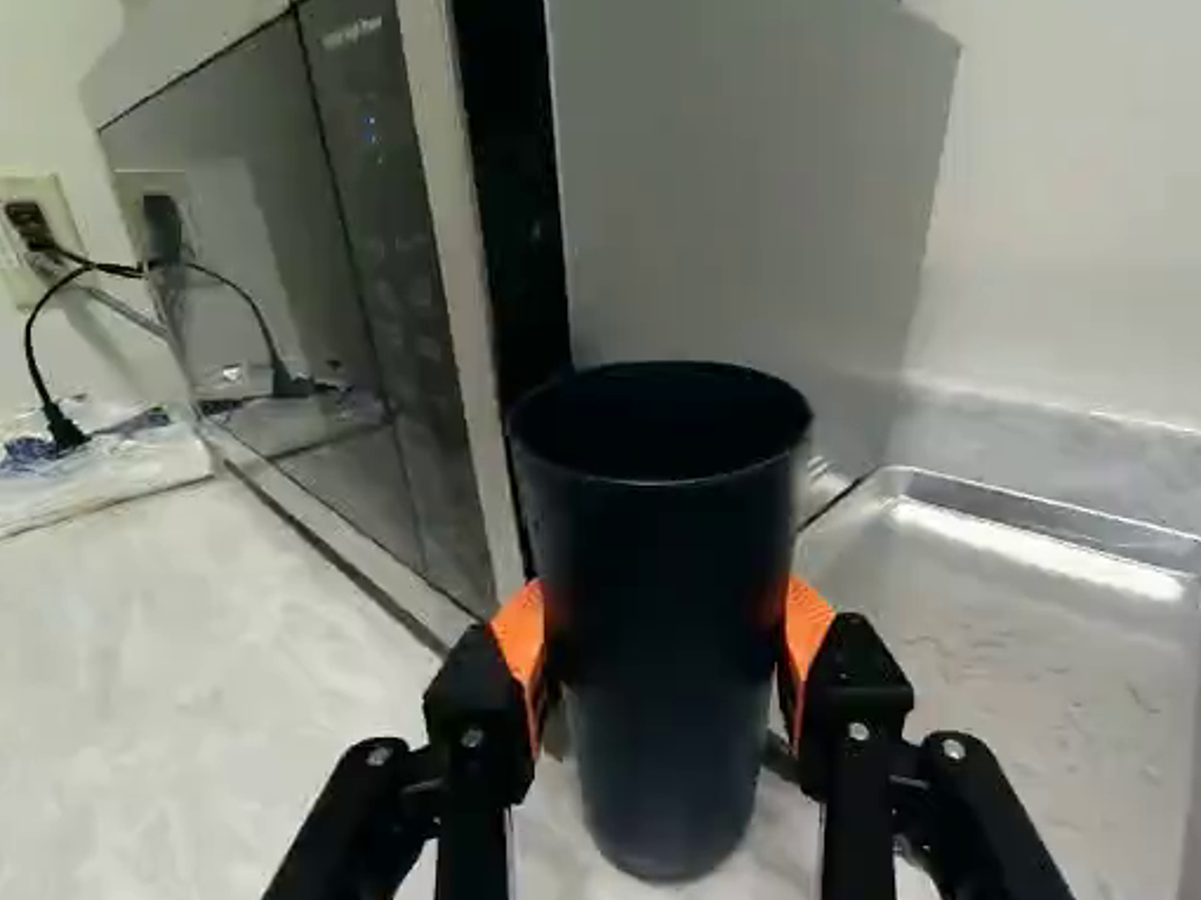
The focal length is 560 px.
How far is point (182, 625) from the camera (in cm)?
34.7
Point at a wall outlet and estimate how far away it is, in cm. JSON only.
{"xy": [17, 208], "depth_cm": 48.7}
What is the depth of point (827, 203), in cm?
28.6
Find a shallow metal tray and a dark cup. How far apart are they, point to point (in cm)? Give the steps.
Shallow metal tray: at (1075, 637), depth ≈ 33.0 cm
Dark cup: at (662, 644), depth ≈ 13.8 cm
Gap in the image plane ≈ 24.9 cm
Depth gap = 33.0 - 13.8 = 19.2 cm
Total distance = √(gap in the image plane² + depth gap²) = √(24.9² + 19.2²) = 31.4 cm
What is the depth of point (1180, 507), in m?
0.391
